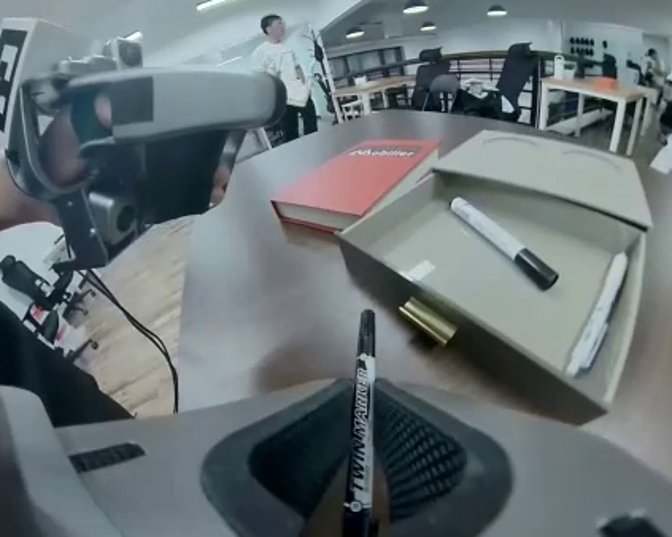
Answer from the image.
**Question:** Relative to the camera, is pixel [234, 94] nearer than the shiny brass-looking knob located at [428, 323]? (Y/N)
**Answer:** Y.

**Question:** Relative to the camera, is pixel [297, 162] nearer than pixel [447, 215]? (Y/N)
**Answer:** N.

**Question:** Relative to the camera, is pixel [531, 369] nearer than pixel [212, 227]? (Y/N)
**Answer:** Y.

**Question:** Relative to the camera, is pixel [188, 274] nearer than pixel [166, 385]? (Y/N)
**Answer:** Y.

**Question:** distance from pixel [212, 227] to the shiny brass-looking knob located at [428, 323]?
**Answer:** Around 42.7 centimeters.

